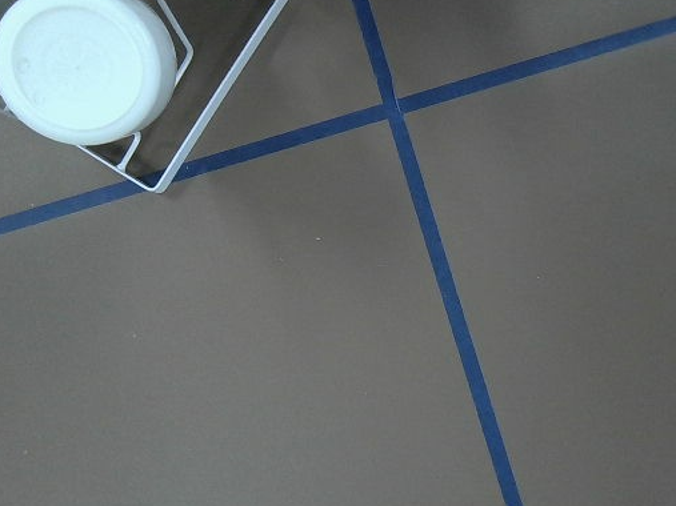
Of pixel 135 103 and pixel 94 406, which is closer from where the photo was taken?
pixel 135 103

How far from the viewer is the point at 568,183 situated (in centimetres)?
37.5

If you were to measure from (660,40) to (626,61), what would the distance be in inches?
1.00

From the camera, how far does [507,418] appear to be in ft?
1.235

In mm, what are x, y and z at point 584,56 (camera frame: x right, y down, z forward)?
(151, -121, 374)

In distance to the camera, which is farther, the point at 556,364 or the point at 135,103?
the point at 556,364

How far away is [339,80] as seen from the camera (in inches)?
14.95

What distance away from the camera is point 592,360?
375mm

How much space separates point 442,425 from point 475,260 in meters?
0.103

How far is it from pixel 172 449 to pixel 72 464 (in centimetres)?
6.2

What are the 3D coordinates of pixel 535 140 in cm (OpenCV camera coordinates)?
(12.1, -6.9, 37.6)

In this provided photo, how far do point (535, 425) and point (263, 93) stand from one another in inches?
10.32

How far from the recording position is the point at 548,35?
375mm

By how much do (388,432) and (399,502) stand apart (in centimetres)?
4.3

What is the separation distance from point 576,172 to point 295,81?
0.181 meters

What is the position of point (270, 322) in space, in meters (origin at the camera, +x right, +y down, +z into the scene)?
(-0.041, 0.043, 0.381)

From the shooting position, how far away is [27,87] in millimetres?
224

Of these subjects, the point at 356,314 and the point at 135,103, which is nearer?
the point at 135,103

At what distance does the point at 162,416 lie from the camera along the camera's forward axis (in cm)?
38.4

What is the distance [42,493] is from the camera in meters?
0.386

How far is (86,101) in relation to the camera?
9.04 inches
